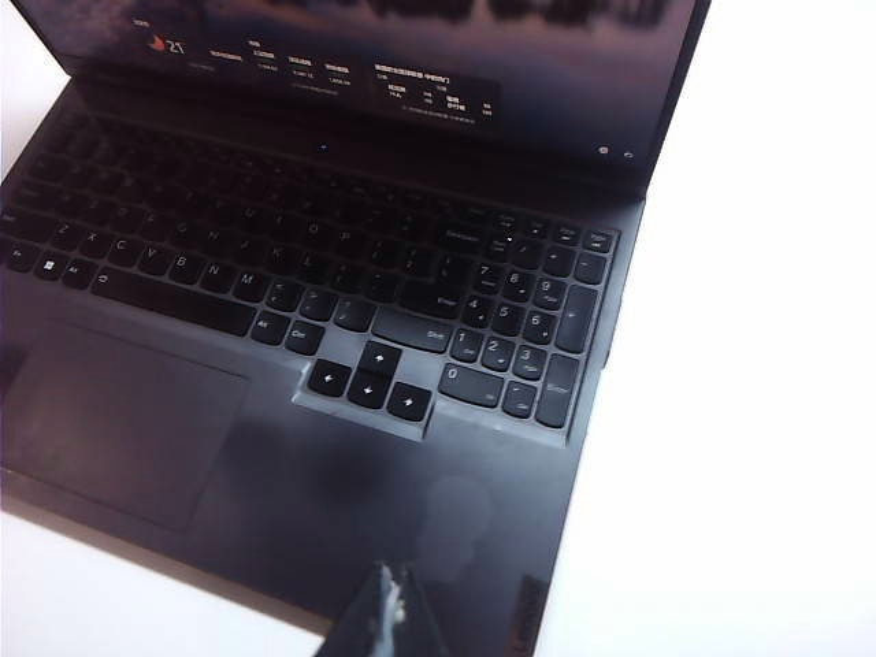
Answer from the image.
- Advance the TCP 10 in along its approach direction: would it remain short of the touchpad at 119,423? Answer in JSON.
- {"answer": false}
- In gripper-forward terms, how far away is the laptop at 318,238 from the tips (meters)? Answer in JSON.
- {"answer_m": 0.244}
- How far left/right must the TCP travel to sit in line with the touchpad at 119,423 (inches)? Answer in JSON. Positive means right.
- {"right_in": -6.0}
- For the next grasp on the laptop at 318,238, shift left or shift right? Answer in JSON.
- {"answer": "left"}
